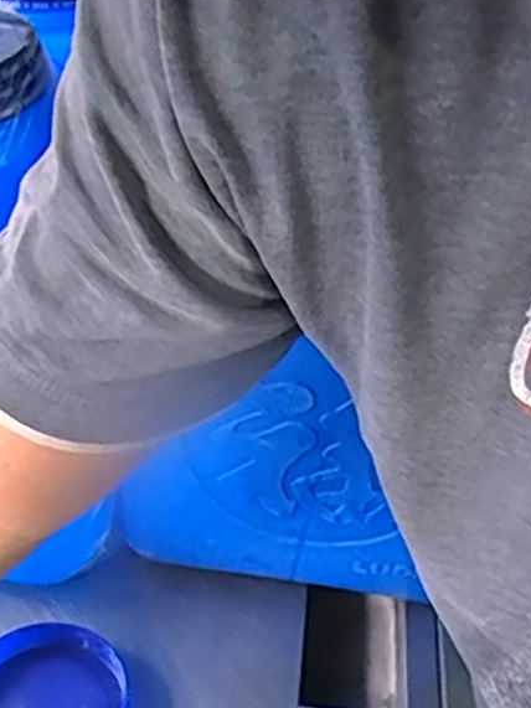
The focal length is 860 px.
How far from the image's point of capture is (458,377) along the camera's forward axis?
0.825 ft

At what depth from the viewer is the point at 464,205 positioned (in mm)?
215

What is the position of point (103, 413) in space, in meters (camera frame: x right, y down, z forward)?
(-0.056, 0.021, 0.290)

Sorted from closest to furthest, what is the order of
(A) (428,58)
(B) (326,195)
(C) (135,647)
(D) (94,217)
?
(A) (428,58) < (B) (326,195) < (D) (94,217) < (C) (135,647)

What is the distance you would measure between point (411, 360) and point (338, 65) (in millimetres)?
83

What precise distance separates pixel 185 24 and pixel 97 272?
3.19 inches

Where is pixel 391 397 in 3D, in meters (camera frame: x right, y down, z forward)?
(0.036, 0.013, 0.253)

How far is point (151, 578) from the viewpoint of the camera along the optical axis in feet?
2.336

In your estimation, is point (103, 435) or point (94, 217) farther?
point (103, 435)

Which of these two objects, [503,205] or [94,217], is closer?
[503,205]

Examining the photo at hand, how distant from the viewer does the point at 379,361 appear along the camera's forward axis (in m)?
0.245

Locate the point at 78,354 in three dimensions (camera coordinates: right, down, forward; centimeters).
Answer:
(-6.1, 0.0, 27.6)

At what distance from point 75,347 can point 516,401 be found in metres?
0.135

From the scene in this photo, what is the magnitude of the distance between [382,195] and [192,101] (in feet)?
0.171

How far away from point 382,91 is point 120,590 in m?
0.578

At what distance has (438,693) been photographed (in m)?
0.661

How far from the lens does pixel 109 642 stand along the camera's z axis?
658 mm

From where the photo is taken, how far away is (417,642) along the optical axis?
0.690m

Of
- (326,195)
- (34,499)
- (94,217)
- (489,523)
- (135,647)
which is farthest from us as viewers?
(135,647)

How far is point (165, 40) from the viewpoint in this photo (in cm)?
21.3

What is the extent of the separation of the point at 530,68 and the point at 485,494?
13.5 centimetres

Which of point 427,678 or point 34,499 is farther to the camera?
point 427,678

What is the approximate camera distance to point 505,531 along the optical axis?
0.282 metres
